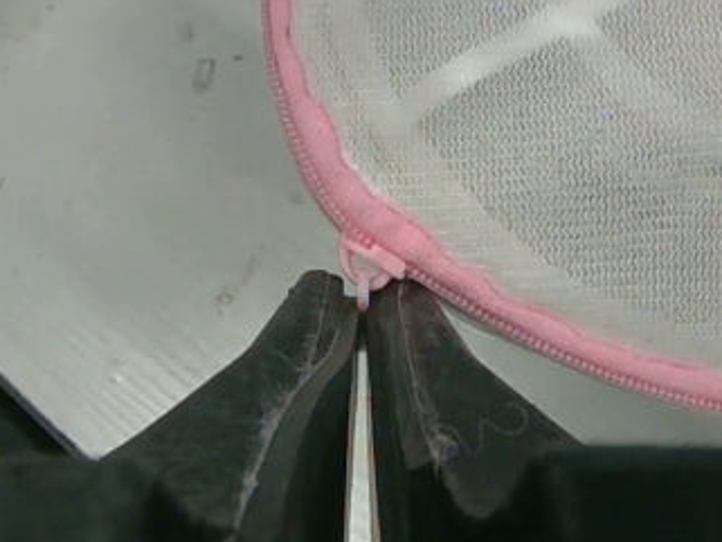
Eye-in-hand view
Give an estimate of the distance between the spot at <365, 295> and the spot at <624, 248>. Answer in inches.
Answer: Around 1.5 in.
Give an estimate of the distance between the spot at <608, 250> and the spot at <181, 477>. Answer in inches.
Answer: Around 3.2 in.
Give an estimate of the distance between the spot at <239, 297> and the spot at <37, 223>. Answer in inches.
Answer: Around 2.8 in.
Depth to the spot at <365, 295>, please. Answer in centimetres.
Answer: Estimated at 13.8 cm.
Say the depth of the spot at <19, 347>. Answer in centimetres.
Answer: 29.8 cm, roughly.
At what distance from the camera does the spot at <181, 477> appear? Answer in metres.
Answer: 0.076 m.
